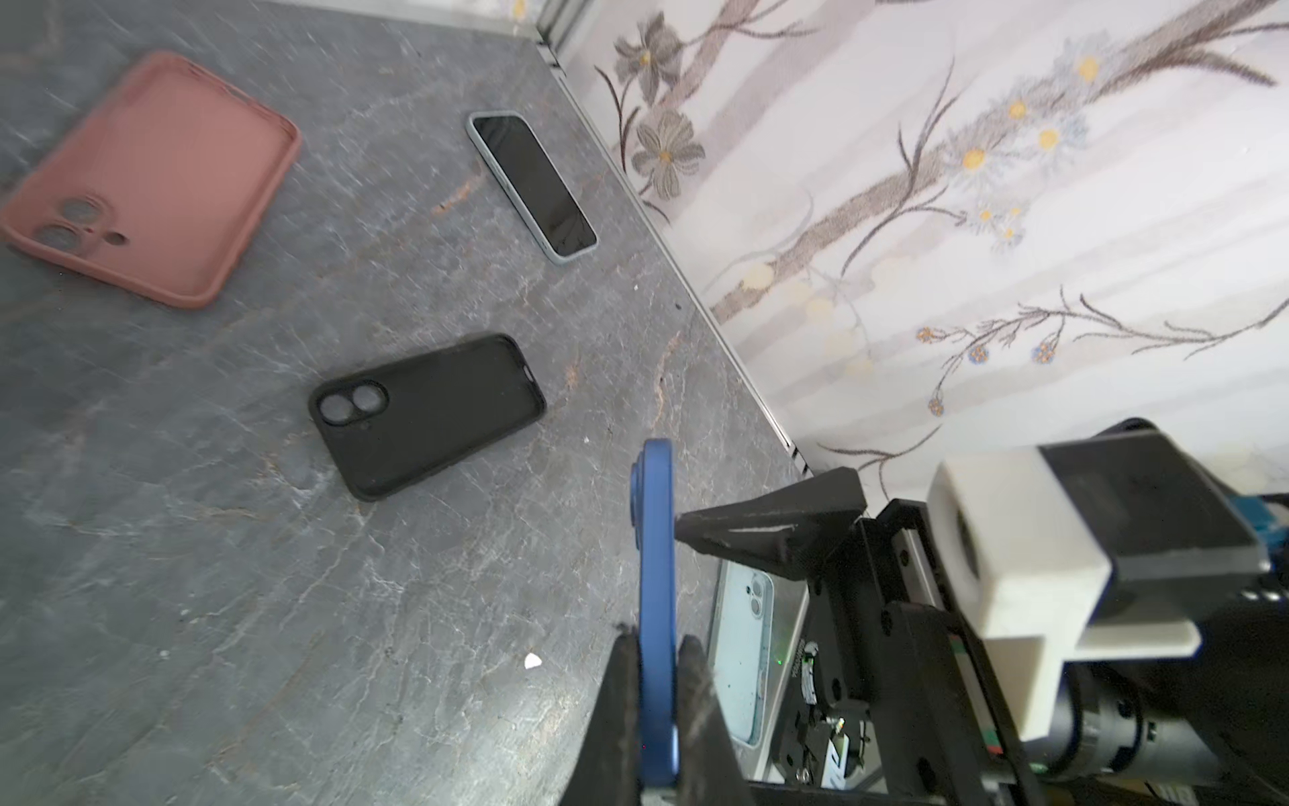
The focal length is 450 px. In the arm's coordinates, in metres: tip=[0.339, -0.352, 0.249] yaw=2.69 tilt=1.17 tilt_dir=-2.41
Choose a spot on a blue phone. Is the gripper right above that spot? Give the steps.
Blue phone: pixel (656, 592)
Spot straight below the gripper: (360, 683)
Gap right in the image ≈ -0.006 m, ignoring height (the point only appears right of the landing spot because of the viewpoint)
Gap up in the image ≈ 0.010 m
Image right, in the arm's axes = (cos(yaw), sin(yaw)) = (cos(2.69), sin(2.69)) = (-0.900, 0.436)
Image up, in the arm's axes = (-sin(yaw), cos(yaw)) = (-0.436, -0.900)
Move = gap right · image right + gap up · image up = -0.006 · (-0.900, 0.436) + 0.010 · (-0.436, -0.900) = (0.001, -0.012) m
New position = tip + move = (0.339, -0.352) + (0.001, -0.012) = (0.340, -0.364) m
Length of the move = √(0.001² + (-0.012)²) = 0.012 m
Lined up (within 0.02 m)? 0.012 < 0.02, so yes
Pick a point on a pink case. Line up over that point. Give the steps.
Pink case: pixel (152, 176)
Spot straight below the gripper: (360, 683)
Gap right in the image ≈ -0.176 m
Gap up in the image ≈ 0.227 m
Image right, in the arm's axes = (cos(yaw), sin(yaw)) = (cos(2.69), sin(2.69)) = (-0.900, 0.436)
Image up, in the arm's axes = (-sin(yaw), cos(yaw)) = (-0.436, -0.900)
Move = gap right · image right + gap up · image up = -0.176 · (-0.900, 0.436) + 0.227 · (-0.436, -0.900) = (0.059, -0.281) m
New position = tip + move = (0.339, -0.352) + (0.059, -0.281) = (0.398, -0.633) m
Length of the move = √(0.059² + (-0.281)²) = 0.287 m
Lined up already (within 0.02 m)? 0.287 ≥ 0.02, so no
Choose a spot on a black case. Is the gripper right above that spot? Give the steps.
Black case: pixel (432, 411)
Spot straight below the gripper: (360, 683)
Gap right in the image ≈ -0.004 m
Gap up in the image ≈ 0.153 m
Image right, in the arm's axes = (cos(yaw), sin(yaw)) = (cos(2.69), sin(2.69)) = (-0.900, 0.436)
Image up, in the arm's axes = (-sin(yaw), cos(yaw)) = (-0.436, -0.900)
Move = gap right · image right + gap up · image up = -0.004 · (-0.900, 0.436) + 0.153 · (-0.436, -0.900) = (-0.063, -0.139) m
New position = tip + move = (0.339, -0.352) + (-0.063, -0.139) = (0.276, -0.491) m
Length of the move = √((-0.063)² + (-0.139)²) = 0.153 m
Lined up (within 0.02 m)? 0.153 ≥ 0.02, so no
